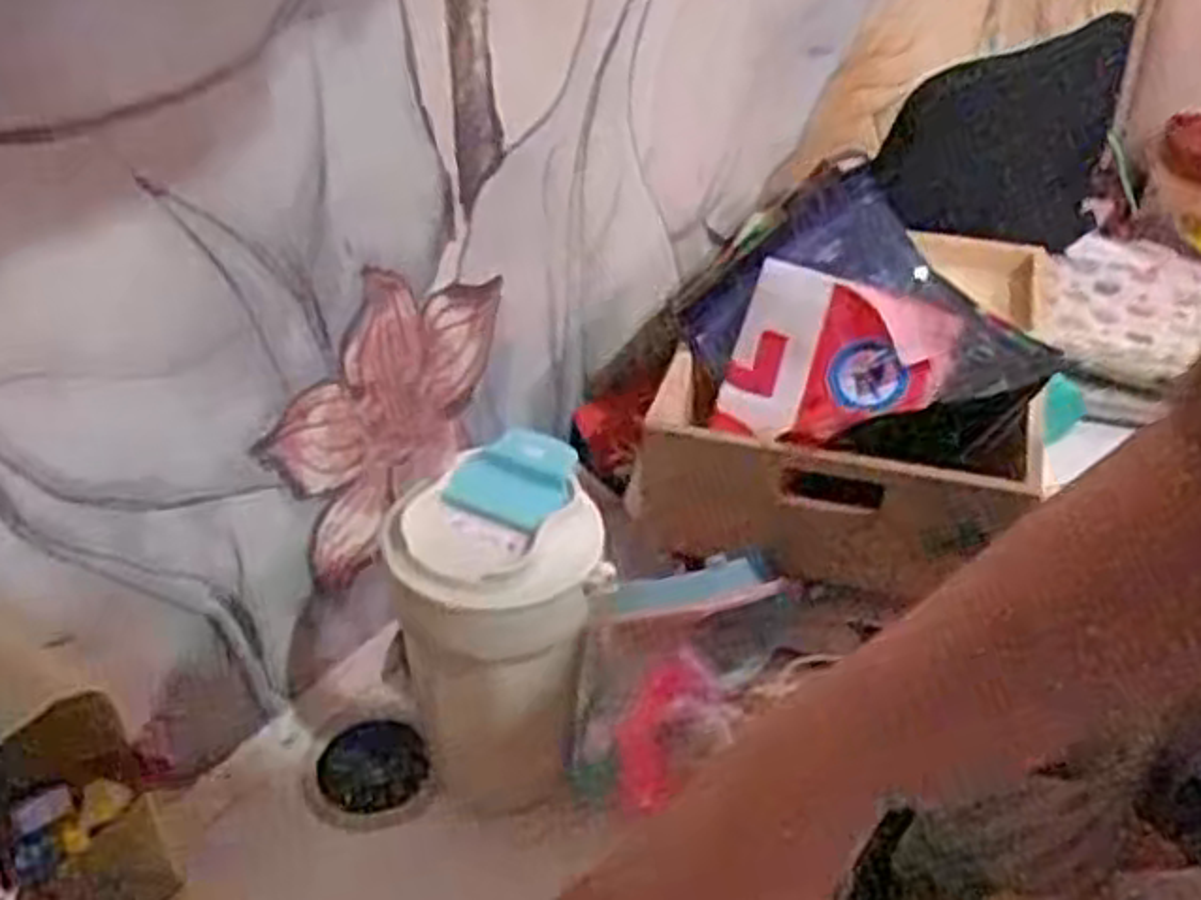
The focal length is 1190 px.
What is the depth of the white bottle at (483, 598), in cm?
51.3
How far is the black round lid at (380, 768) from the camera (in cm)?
56.5
